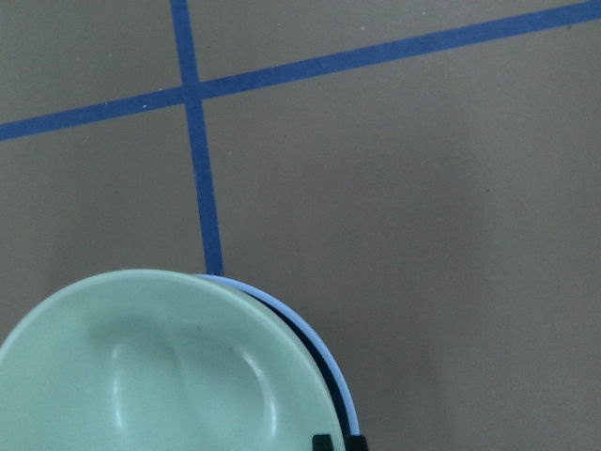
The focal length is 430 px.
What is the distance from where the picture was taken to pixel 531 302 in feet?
0.698

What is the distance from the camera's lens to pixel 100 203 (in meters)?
0.249

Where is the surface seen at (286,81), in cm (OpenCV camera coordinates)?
(-0.8, -7.8, 23.6)

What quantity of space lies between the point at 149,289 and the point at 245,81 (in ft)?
0.412

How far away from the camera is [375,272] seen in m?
0.224

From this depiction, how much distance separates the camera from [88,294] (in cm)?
17.5

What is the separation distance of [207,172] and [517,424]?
0.204m

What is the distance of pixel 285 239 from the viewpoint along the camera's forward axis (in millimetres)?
232

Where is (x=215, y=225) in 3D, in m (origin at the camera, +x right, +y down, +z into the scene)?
(-0.047, 0.001, 0.238)

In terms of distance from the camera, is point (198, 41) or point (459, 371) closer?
point (459, 371)

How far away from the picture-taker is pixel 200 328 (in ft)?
0.633

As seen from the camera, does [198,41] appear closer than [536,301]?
No

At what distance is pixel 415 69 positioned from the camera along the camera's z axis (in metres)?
0.226

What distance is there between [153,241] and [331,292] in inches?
4.07

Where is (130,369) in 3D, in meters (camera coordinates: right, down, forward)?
(-0.078, 0.067, 0.199)

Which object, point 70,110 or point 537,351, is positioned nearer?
point 537,351

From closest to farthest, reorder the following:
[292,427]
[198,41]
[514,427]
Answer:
[292,427] → [514,427] → [198,41]

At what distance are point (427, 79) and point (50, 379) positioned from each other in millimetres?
225

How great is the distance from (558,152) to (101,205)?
0.245 metres

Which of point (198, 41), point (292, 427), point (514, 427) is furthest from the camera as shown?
point (198, 41)

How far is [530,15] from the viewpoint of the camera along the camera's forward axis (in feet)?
0.716

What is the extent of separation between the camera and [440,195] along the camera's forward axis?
221mm

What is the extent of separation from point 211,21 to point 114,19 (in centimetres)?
6.0
